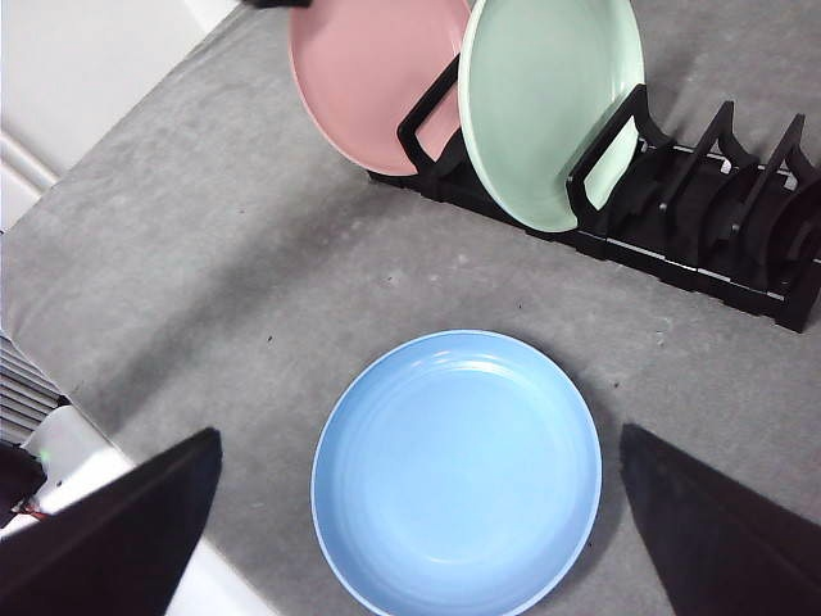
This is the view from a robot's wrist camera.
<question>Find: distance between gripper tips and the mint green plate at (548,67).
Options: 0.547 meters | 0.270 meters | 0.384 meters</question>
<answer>0.384 meters</answer>
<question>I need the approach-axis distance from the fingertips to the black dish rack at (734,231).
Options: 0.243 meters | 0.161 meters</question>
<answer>0.243 meters</answer>
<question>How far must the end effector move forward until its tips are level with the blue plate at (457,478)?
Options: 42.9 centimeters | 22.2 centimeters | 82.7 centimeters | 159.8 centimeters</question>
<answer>22.2 centimeters</answer>
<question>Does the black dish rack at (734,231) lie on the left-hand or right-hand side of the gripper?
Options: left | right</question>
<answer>right</answer>
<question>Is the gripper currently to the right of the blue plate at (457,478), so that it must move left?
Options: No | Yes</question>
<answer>No</answer>
